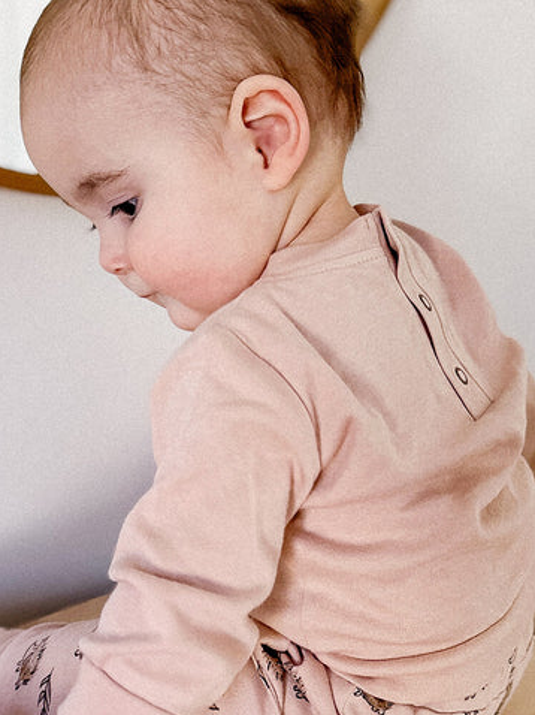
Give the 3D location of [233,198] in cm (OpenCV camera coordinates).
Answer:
(-2, -9, 57)

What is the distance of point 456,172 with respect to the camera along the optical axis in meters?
1.11

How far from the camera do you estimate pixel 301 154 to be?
1.89 ft

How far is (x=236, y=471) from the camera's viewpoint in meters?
0.51

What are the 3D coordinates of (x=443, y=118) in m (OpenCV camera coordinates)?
(0.19, -0.25, 1.07)

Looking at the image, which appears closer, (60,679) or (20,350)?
(60,679)

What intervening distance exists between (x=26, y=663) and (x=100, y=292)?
0.31m

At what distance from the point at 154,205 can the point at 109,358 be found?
0.30 meters

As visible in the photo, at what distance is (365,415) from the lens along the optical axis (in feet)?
1.81

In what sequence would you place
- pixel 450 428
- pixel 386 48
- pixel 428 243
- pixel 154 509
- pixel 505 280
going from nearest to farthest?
pixel 154 509 → pixel 450 428 → pixel 428 243 → pixel 386 48 → pixel 505 280

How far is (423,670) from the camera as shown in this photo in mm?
601

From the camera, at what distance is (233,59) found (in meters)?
0.55

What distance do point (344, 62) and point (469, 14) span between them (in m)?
0.52

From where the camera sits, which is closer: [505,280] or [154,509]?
[154,509]

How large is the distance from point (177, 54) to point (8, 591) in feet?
1.56

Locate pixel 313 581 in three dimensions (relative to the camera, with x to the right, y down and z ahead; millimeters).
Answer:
(27, 135, 582)

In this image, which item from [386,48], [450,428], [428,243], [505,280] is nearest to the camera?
[450,428]

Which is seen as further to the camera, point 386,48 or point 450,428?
point 386,48

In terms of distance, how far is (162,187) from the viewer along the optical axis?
0.55m

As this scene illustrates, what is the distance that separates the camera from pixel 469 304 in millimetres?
711

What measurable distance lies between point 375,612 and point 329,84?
317 millimetres

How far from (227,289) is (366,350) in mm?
93

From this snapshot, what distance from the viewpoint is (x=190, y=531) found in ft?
1.67
